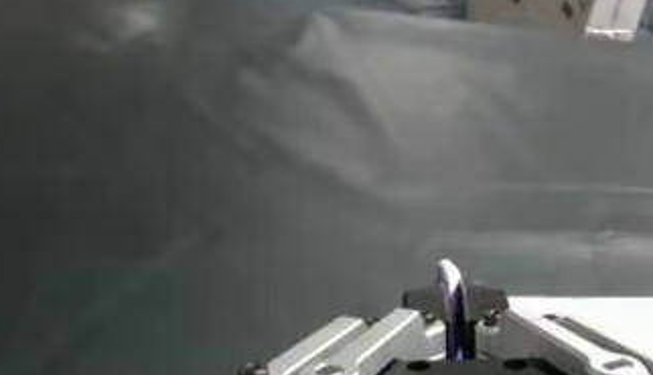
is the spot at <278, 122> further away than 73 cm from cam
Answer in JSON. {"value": false}
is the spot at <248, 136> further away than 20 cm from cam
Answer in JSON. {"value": true}
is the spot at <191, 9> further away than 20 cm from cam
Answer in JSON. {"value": true}
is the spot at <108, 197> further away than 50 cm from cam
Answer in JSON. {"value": false}
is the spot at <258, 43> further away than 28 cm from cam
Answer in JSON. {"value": true}
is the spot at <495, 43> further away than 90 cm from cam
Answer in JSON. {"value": false}
